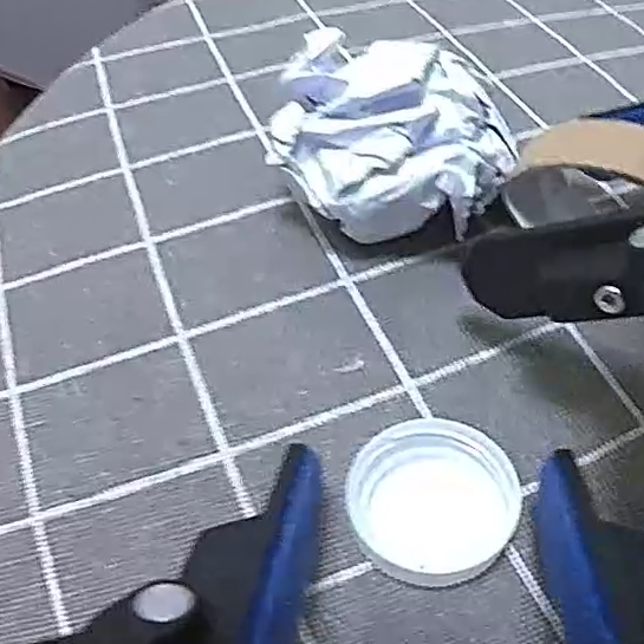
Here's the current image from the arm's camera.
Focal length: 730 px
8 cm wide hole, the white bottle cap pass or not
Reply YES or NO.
YES.

